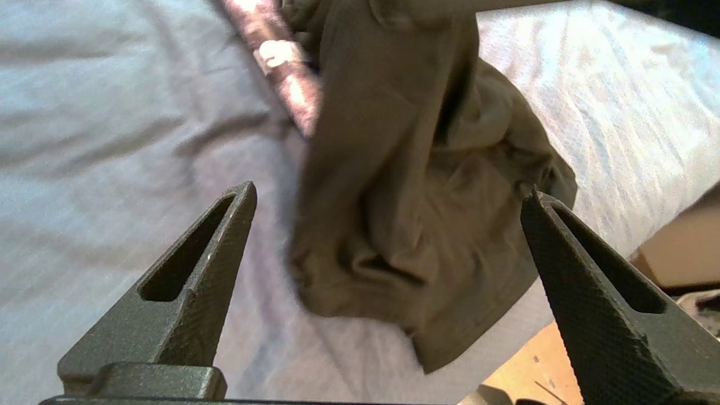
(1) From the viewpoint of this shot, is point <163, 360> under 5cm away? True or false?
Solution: false
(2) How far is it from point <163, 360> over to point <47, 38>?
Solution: 23.9cm
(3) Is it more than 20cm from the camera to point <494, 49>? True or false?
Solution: true
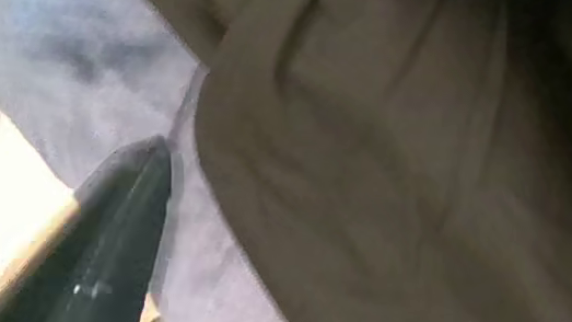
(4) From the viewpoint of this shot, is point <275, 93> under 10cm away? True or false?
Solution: false
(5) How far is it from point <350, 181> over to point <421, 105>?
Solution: 3.5cm
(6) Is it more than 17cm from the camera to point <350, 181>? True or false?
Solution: true
